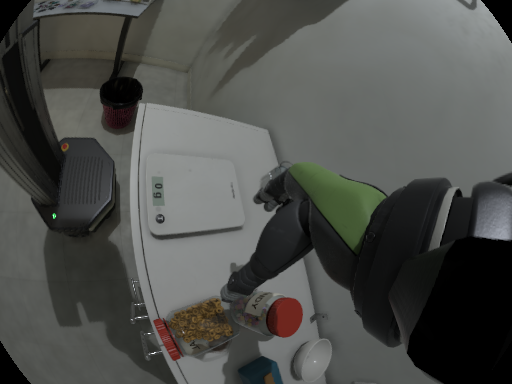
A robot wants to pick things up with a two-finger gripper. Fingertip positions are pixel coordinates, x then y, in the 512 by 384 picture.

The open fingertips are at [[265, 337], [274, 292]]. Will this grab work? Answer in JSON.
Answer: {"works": true}

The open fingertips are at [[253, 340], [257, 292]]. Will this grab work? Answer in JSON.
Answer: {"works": false, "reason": "slips"}

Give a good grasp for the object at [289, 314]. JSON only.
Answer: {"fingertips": [[270, 337], [282, 294]]}

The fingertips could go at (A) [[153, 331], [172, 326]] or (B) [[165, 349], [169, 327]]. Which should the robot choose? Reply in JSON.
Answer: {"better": "A", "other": "too_narrow"}

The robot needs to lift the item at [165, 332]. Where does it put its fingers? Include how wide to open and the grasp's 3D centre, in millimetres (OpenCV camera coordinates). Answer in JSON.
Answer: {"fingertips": [[156, 342], [179, 334]], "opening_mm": 43, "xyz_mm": [-139, 231, 189]}

